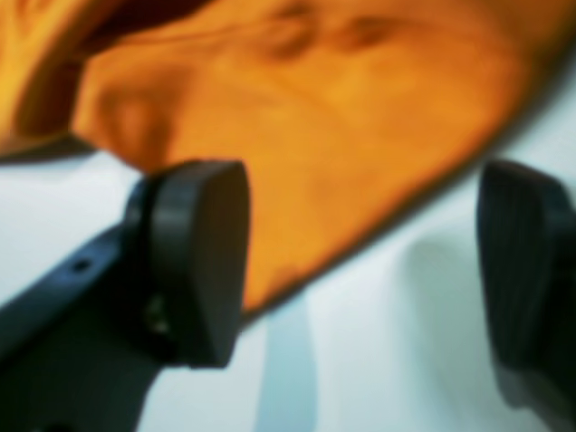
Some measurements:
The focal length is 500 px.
Q: Is the spot at column 82, row 169 more than 140mm from where the picture was taken? Answer yes or no.
A: yes
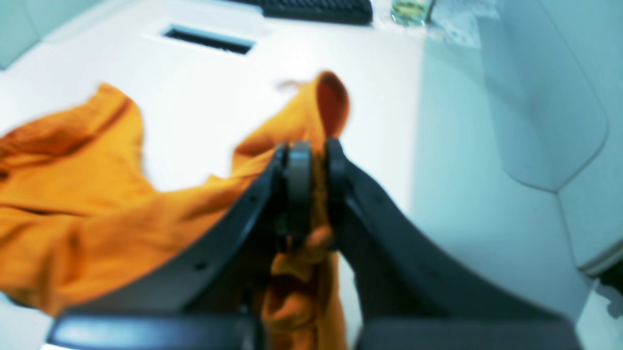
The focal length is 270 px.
Q: Is the spot at column 161, row 43 more than 900mm from where the picture was taken? Answer yes or no.
A: no
